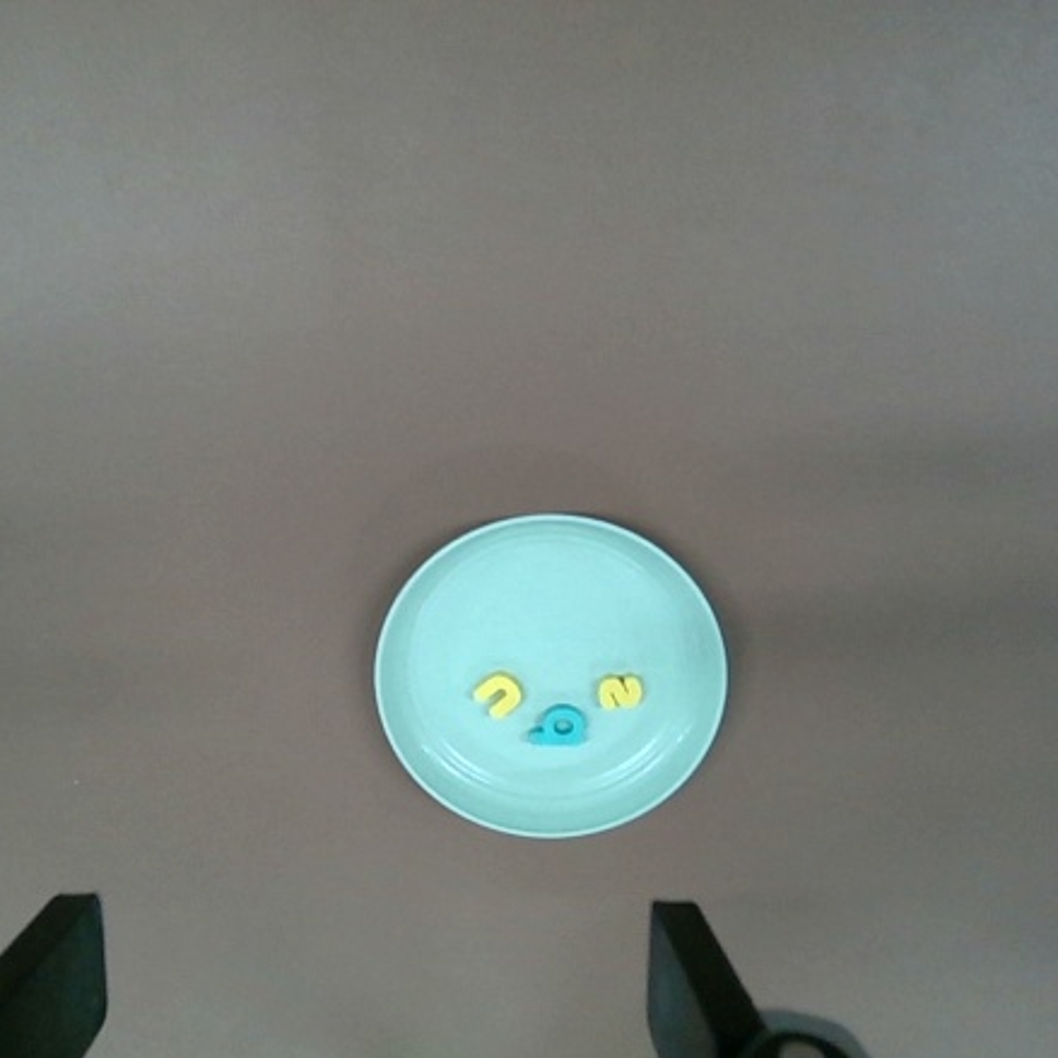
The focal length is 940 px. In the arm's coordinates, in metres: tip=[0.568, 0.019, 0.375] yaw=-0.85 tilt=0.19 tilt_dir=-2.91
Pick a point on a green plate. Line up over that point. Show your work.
Green plate: pixel (442, 724)
Where the gripper would land: (478, 502)
Offset right in the picture ≈ -0.021 m
Offset up in the picture ≈ -0.135 m
Picture right, in the arm's axes = (cos(yaw), sin(yaw)) = (cos(-0.85), sin(-0.85)) = (0.660, -0.751)
Picture up, in the arm's axes = (-sin(yaw), cos(yaw)) = (0.751, 0.660)
Move = offset right × picture right + offset up × picture up = -0.021 × (0.660, -0.751) + (-0.135) × (0.751, 0.660) = (-0.115, -0.073) m
Goal = tip + move = (0.568, 0.019) + (-0.115, -0.073) = (0.453, -0.054) m
Distance to move = √((-0.115)² + (-0.073)²) = 0.136 m
Lined up before moving (within 0.02 m)? 0.136 ≥ 0.02, so no
